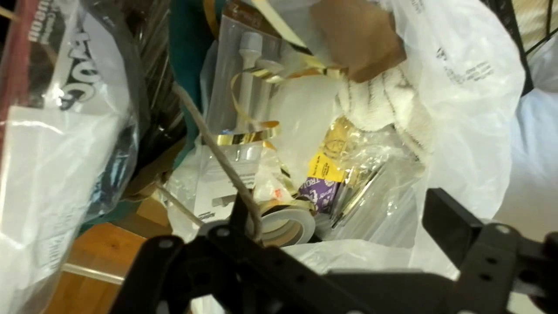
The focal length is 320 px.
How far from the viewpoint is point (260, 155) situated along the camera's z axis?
0.285 metres

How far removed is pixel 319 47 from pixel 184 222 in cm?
17.2

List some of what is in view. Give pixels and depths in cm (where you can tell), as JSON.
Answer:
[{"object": "white cloth", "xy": [375, 102], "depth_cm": 28.9}, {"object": "cord handle", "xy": [218, 153]}]

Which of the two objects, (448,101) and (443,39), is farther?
(448,101)

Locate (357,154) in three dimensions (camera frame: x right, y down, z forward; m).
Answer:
(0.081, -0.005, 0.339)

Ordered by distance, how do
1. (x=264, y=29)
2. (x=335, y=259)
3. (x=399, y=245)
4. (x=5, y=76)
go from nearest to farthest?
(x=5, y=76)
(x=264, y=29)
(x=335, y=259)
(x=399, y=245)

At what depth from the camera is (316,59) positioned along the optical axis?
0.240 metres

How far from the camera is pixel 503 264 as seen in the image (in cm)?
9.0

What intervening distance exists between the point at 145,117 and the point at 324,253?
0.206 meters

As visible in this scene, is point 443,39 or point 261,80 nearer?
point 443,39

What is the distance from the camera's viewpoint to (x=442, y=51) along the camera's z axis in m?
0.212

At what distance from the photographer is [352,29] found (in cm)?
24.1

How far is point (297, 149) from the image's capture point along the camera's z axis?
0.264 meters

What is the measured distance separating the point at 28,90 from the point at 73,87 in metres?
0.018

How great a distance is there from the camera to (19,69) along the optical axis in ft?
0.469

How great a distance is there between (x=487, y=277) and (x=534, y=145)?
22.28 inches

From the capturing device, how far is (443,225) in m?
0.141

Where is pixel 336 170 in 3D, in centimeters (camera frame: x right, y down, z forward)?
(6.3, 1.3, 36.4)
